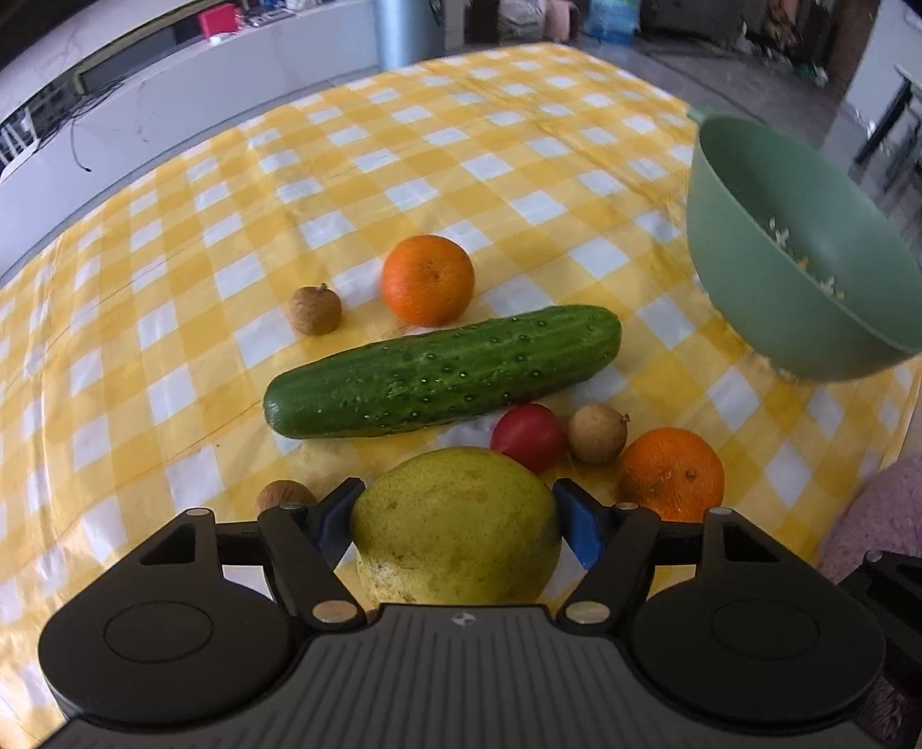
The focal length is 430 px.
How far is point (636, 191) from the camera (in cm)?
27.6
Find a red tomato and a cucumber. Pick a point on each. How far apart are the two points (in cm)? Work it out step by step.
Red tomato: at (528, 434), depth ~ 16.5 cm
Cucumber: at (444, 371), depth ~ 16.3 cm
Difference across the image ~ 4.0 cm
Depth difference = 16.5 - 16.3 = 0.2 cm
Distance = sqrt(difference across the image**2 + depth difference**2) = sqrt(4.0**2 + 0.2**2) = 4.0 cm
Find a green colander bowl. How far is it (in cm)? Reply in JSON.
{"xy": [766, 270], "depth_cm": 15.5}
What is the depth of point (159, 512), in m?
0.16
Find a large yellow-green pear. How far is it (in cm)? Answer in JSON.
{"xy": [454, 528], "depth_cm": 10.7}
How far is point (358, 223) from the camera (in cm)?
25.2
